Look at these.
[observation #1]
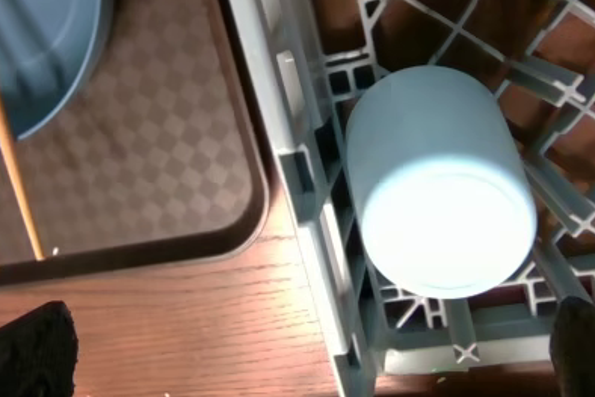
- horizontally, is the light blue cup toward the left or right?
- Right
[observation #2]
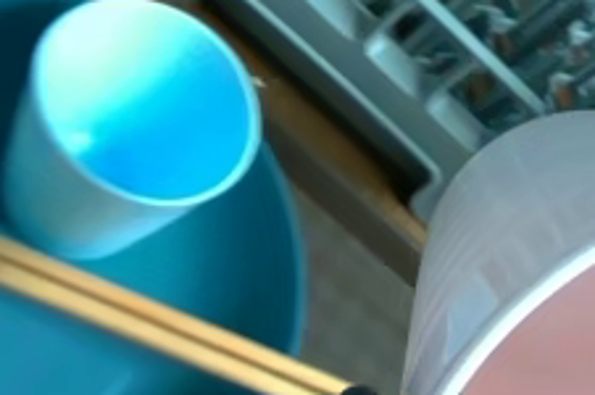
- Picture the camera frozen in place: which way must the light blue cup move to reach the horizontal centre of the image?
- Right
